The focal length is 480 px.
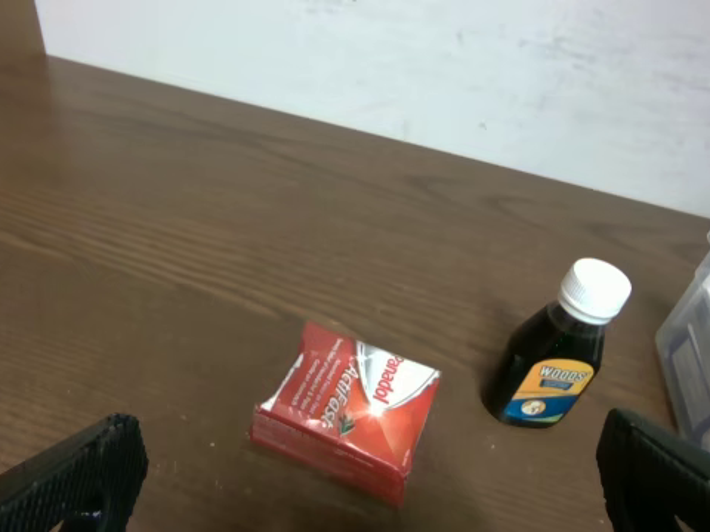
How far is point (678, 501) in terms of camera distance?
71 millimetres

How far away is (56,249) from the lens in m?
0.360

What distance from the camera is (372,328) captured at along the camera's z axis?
344mm

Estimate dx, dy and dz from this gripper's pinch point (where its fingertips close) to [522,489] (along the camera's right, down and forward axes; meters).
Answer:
(0.093, 0.090, 0.168)

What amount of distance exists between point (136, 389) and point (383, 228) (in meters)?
0.252

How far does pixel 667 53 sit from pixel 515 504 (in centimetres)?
48.5

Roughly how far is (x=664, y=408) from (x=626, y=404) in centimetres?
2.9

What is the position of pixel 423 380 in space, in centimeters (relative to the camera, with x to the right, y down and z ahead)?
(3.8, 6.3, 26.5)

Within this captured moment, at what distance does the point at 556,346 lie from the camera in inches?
9.97

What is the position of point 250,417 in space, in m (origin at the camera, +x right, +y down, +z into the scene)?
(-0.059, 0.086, 0.273)

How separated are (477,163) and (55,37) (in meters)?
0.585

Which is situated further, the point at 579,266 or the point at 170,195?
the point at 170,195

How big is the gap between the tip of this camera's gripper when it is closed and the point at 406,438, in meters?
0.157

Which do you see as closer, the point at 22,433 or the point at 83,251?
the point at 22,433

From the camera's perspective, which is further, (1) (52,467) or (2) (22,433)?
(2) (22,433)

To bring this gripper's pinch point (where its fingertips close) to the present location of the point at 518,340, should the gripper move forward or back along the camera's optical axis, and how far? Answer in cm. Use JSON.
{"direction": "forward", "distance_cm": 17.9}

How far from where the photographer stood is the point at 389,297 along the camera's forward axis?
0.373m

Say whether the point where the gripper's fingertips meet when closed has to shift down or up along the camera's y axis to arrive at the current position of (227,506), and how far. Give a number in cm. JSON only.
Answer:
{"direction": "down", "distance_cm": 8.3}

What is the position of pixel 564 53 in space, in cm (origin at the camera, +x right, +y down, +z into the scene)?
(22.6, -22.9, 51.3)

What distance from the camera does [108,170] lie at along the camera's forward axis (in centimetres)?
45.5

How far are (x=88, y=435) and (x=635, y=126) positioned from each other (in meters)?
0.615

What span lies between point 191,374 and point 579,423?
24.5cm

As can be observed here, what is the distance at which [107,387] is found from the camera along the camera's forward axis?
27.4 centimetres

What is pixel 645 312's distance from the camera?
1.334 feet

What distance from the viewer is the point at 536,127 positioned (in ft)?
1.851

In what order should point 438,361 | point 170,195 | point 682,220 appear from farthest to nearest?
point 682,220 → point 170,195 → point 438,361

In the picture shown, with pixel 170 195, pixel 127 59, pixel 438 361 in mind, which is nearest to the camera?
pixel 438 361
